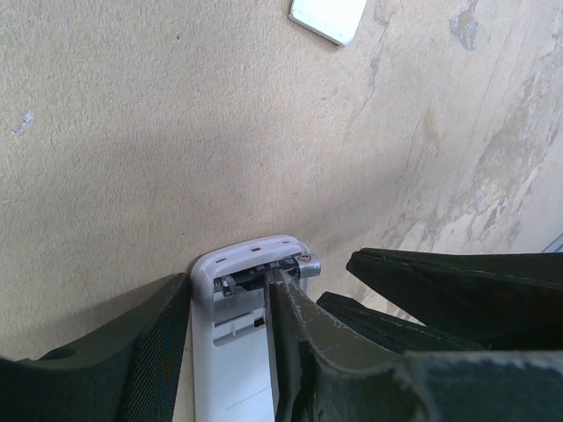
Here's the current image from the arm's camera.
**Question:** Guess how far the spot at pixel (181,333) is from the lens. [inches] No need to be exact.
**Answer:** 5

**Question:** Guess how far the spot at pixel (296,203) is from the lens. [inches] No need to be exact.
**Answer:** 7

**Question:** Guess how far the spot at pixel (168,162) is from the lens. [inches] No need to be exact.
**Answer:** 5

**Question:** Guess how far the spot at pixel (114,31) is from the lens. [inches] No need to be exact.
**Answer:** 4

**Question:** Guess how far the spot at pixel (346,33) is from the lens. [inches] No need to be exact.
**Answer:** 6

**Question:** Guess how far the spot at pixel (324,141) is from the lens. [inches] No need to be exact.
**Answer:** 7

